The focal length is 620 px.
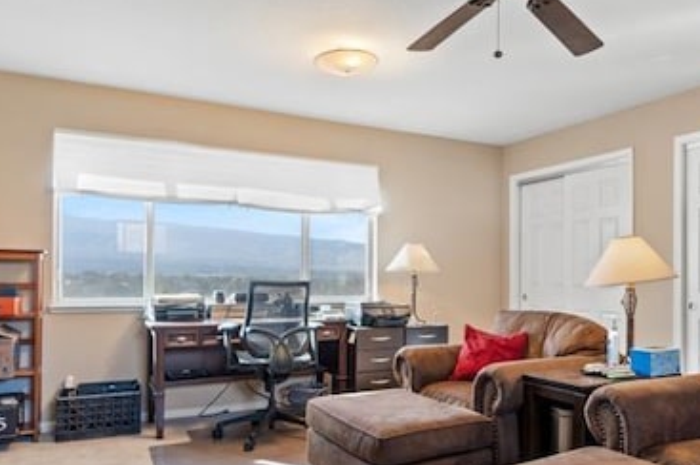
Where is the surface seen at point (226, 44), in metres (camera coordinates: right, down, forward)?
(-0.68, -1.07, 3.81)

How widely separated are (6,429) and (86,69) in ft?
7.59

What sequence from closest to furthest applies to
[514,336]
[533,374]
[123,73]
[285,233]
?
[533,374], [514,336], [123,73], [285,233]

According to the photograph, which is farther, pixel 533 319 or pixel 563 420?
pixel 533 319

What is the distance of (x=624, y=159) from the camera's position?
464 cm

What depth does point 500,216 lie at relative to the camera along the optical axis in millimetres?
6093

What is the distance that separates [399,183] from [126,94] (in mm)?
2273

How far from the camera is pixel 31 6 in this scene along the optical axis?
3.47 metres

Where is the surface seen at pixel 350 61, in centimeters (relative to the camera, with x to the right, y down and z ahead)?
(2, -95, 357)

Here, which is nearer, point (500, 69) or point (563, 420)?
point (563, 420)

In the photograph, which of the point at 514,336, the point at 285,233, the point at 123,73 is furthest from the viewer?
the point at 285,233

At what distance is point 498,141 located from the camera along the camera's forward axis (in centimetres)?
599

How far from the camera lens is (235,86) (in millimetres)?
4632

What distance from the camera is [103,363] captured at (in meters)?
4.70

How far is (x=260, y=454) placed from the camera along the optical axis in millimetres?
3835

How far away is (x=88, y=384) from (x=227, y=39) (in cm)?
257

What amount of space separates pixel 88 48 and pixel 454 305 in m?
3.57

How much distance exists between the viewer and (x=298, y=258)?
5.39 meters

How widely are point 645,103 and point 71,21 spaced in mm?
3745

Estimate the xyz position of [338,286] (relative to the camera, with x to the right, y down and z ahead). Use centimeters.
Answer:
(-8, 48, 550)

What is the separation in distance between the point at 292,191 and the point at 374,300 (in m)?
1.19

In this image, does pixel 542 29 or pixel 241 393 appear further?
pixel 241 393

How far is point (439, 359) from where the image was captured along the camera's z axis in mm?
3584
